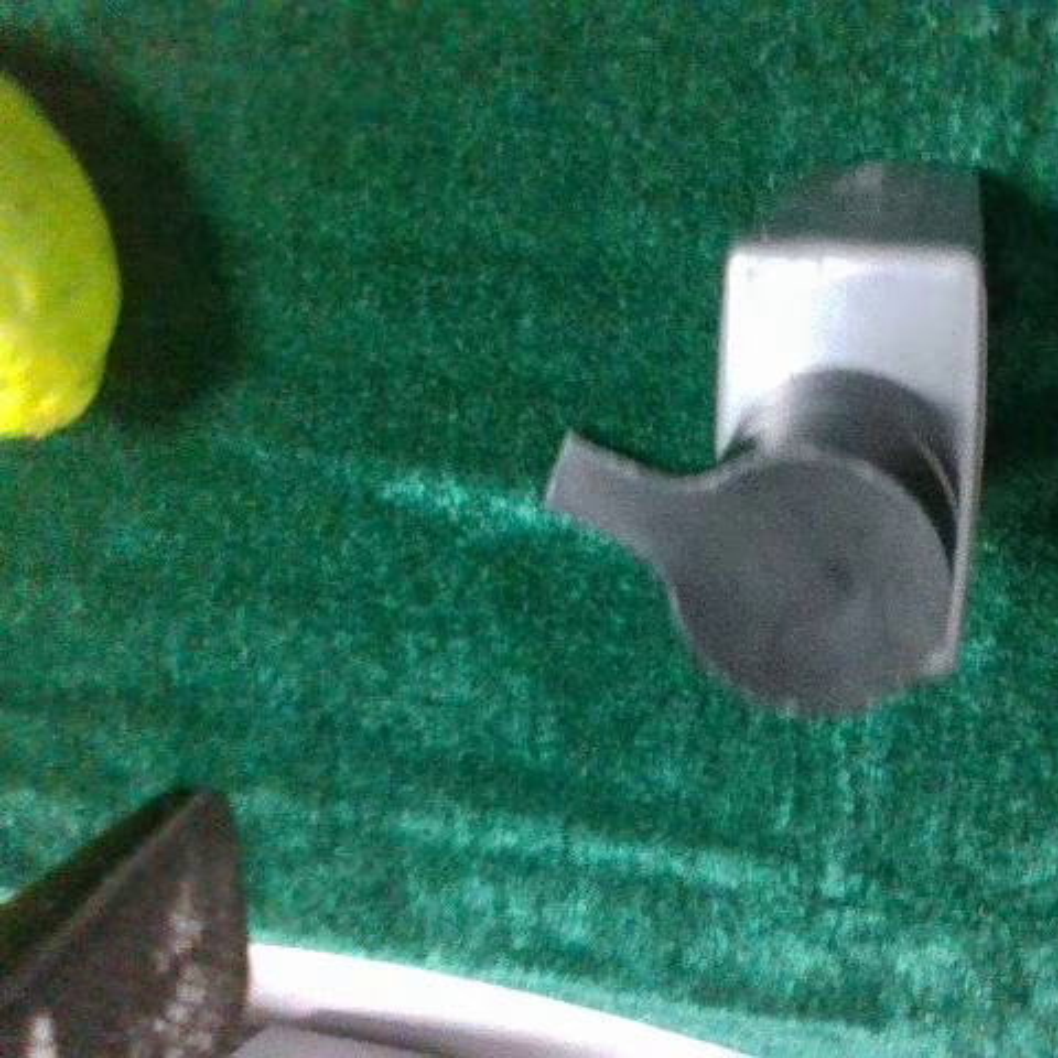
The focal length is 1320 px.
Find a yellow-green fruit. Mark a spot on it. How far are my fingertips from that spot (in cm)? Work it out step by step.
Where the fingertips would meet: at (752, 878), depth ~ 12.0 cm
Yellow-green fruit: at (56, 241), depth ~ 26.6 cm
Ahead = object depth - fingertip depth = 26.6 - 12.0 = 14.6 cm
Right of the fingertips ~ -13.2 cm
Down from the fingertips ~ -8.9 cm
Total distance = sqrt(ahead**2 + right**2 + down**2) = sqrt(14.6**2 + (-13.2)**2 + (-8.9)**2) = 21.6 cm
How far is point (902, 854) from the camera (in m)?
0.316
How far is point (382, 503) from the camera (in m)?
0.309
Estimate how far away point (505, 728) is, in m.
0.324
